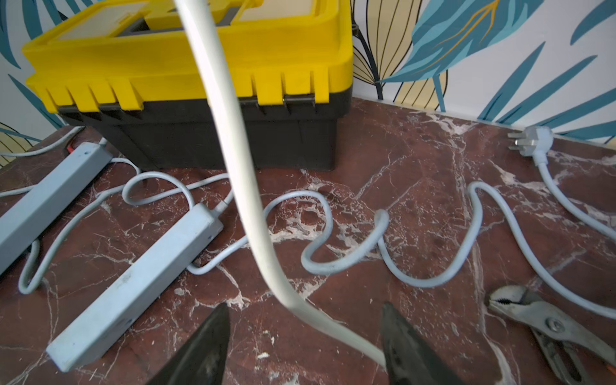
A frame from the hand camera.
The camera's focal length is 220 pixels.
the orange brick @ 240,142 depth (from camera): Orange brick not visible.
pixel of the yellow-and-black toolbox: 186,66
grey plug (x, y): 536,138
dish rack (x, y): No dish rack visible.
